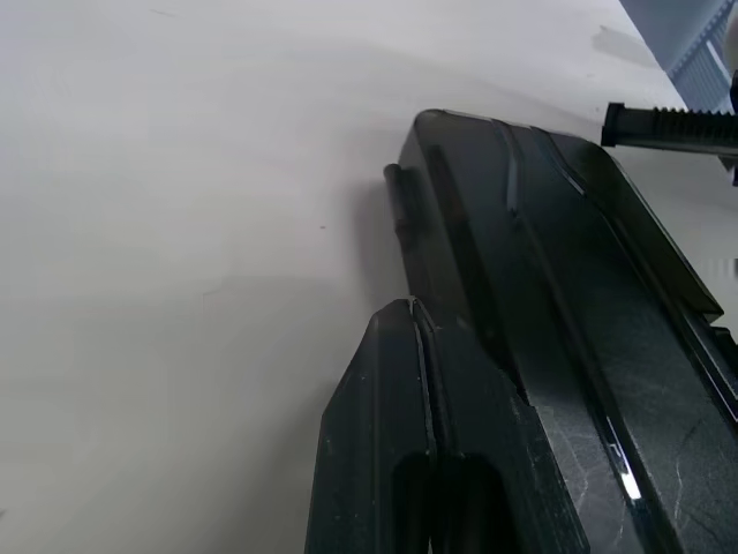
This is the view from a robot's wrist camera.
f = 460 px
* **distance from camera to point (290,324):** 4.4 inches.
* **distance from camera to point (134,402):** 3.6 inches.
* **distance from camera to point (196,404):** 3.7 inches.
